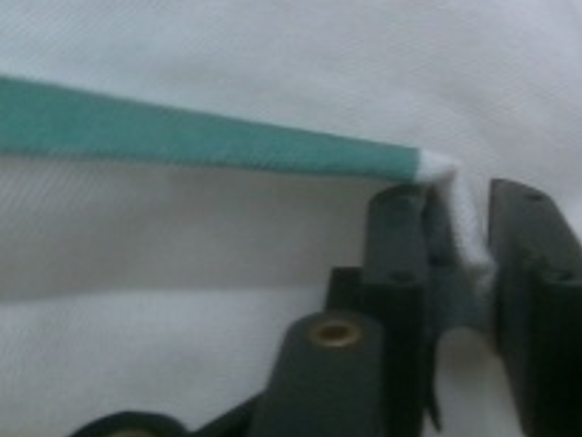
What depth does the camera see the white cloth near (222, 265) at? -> 12.6 centimeters
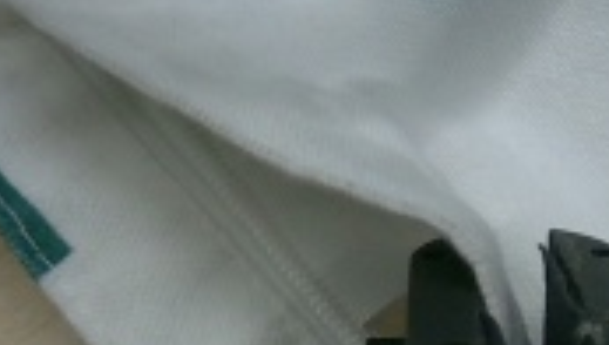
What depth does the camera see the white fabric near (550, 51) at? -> 14.5 centimeters
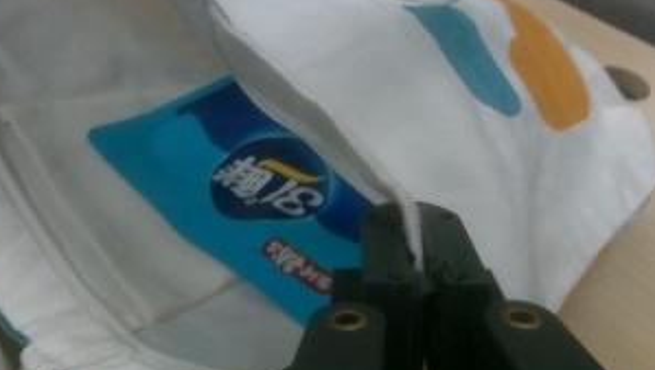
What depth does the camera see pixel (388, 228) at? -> 9.5 centimeters
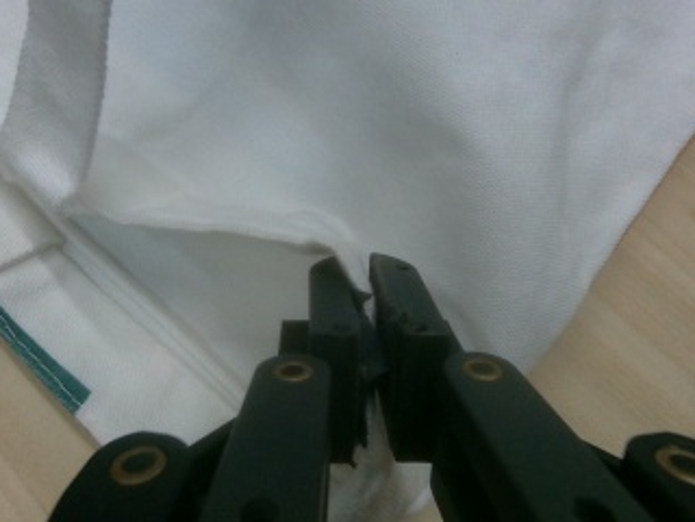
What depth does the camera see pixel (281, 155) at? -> 16.6 centimeters
